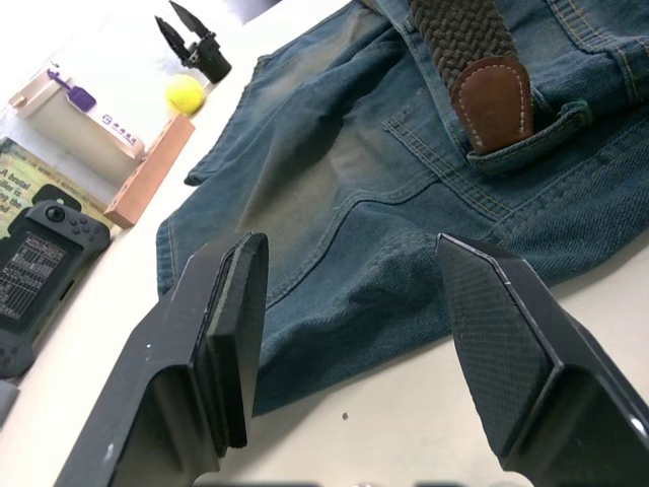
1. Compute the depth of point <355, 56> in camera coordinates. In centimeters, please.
34.8 centimeters
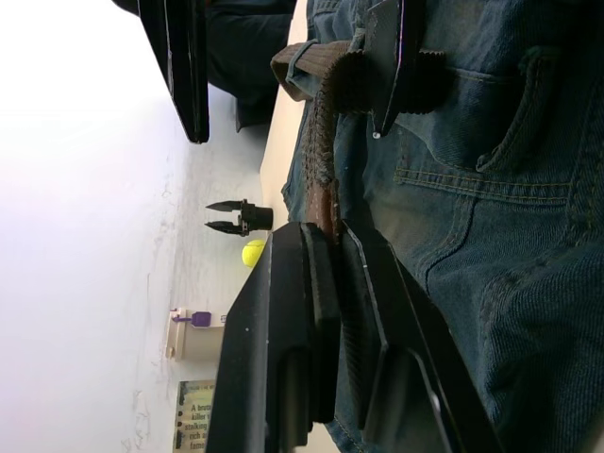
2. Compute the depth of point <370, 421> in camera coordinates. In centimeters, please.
6.6 centimeters
